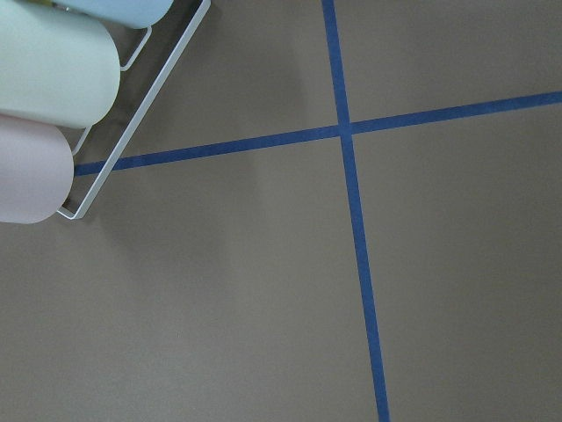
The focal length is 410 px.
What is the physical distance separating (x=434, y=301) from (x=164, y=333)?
0.241m

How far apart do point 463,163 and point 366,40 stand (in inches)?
5.21

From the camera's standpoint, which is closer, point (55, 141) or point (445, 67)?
point (55, 141)

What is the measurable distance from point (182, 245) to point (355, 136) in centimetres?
17.9

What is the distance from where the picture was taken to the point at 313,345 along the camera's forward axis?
14.25 inches

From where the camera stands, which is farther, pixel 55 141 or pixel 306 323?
pixel 306 323

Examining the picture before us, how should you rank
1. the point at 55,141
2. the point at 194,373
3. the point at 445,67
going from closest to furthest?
1. the point at 55,141
2. the point at 445,67
3. the point at 194,373

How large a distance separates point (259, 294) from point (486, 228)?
202 mm

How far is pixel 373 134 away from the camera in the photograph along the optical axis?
0.348 metres

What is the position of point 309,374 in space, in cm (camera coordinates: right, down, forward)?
(2.5, 14.4, 36.4)

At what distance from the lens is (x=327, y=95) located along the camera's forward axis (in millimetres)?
349

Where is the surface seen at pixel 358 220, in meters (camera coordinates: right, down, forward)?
(0.067, 0.006, 0.353)

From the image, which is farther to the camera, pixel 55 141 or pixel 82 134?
pixel 82 134

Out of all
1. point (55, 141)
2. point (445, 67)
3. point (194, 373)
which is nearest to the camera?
point (55, 141)

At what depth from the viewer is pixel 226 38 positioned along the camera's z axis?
1.153 ft

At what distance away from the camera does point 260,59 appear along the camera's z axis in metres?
0.351

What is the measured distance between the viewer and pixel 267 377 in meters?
0.366

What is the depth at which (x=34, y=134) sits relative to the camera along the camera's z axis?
0.833ft

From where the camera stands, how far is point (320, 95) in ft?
1.145

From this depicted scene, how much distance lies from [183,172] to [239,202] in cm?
5.6

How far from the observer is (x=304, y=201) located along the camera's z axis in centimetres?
35.5

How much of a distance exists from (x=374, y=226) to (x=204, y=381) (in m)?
0.207

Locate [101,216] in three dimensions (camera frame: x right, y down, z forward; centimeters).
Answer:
(-16.2, 0.3, 36.8)
